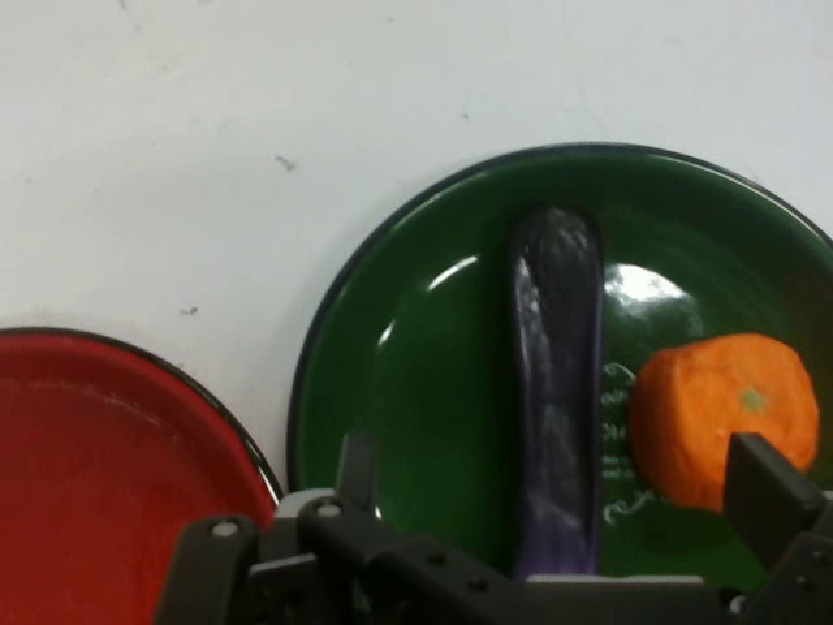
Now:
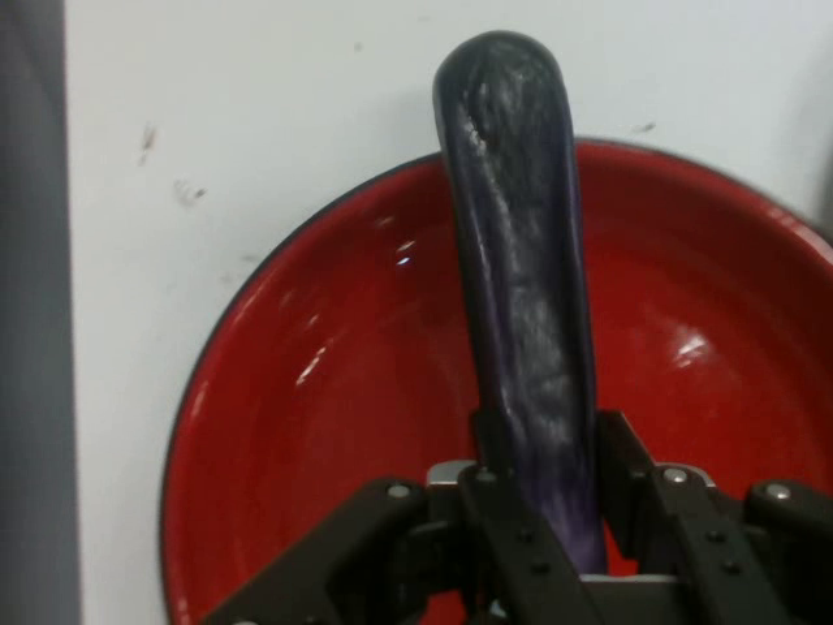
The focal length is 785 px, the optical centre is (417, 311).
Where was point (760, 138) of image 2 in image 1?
[257, 341]
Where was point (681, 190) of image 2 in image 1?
[161, 394]
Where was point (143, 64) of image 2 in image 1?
out of view
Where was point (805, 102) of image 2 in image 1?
[297, 312]
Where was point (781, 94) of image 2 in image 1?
[281, 303]
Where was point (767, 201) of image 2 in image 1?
[216, 414]
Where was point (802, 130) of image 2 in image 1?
[290, 338]
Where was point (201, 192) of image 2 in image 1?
out of view
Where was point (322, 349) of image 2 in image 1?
out of view
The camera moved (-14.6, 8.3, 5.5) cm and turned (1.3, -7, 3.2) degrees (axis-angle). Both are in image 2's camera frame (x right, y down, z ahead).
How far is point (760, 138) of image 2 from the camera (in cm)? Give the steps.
Same point in image 1: (257, 341)
Lens distortion: small
Without the rotation = (257, 341) rotated by (-1.3, 7, -3.2) degrees = (357, 364)
Disparity in x = 357 - 760 = -403 px
Pixels from centre = 357 - 417 = -60 px
Depth = (focal length * move right - pixels from centre * move ahead) / disparity = (785 * (-14.6) - (-60) * 5.5) / (-403) = (-11461 - (-330)) / (-403) = -11131 / (-403) = 27.6 cm
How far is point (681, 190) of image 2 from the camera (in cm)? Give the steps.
Same point in image 1: (161, 394)
Lens distortion: small
Without the rotation = (161, 394) rotated by (-1.3, 7, -3.2) degrees = (268, 420)
Disparity in x = 268 - 681 = -413 px
Pixels from centre = 268 - 417 = -149 px
Depth = (focal length * move right - pixels from centre * move ahead) / disparity = (785 * (-14.6) - (-149) * 5.5) / (-413) = (-11461 - (-819.5)) / (-413) = -10641.5 / (-413) = 25.8 cm
